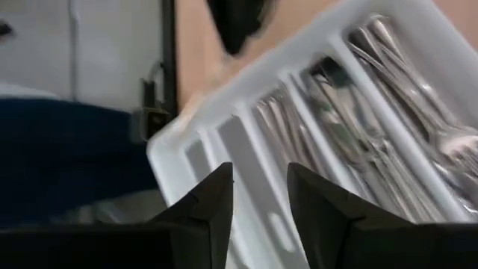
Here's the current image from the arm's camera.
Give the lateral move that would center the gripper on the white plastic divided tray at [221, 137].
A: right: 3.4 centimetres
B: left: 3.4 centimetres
B

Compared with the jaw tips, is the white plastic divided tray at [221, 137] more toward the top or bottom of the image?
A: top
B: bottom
A

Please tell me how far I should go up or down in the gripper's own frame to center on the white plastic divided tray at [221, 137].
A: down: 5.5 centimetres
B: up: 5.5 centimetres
A

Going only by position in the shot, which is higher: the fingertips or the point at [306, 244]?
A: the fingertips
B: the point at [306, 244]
A

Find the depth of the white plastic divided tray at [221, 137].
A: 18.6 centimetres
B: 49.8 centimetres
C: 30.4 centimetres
C

